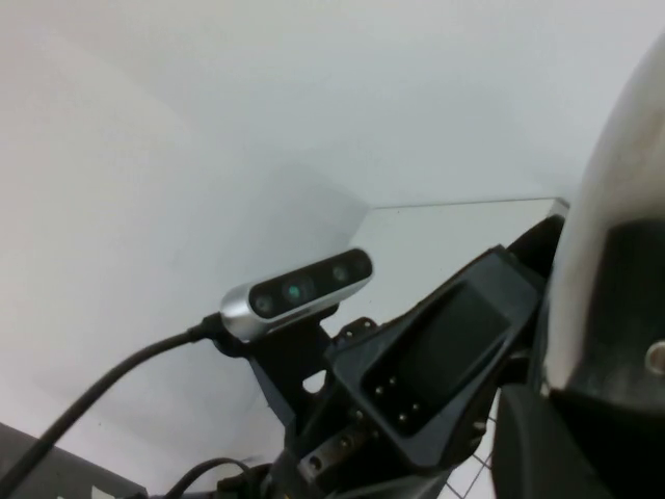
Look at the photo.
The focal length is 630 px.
Measured from the camera, pixel (276, 89) is 817 mm away.
In this photo, of pixel (111, 245) and pixel (397, 206), the one closer to the camera is pixel (111, 245).
Pixel (60, 267) appears at a camera distance of 891 mm.
From pixel (397, 206) to pixel (123, 429) it is 564 mm.
Pixel (240, 421) sits 1059 mm from the camera.
In this image, the depth of pixel (123, 429) is roughly 979 mm.
The 3D distance between pixel (60, 267) and pixel (180, 387) comes to 260 mm.
The distance from the camera to pixel (180, 387) is 1000 mm.
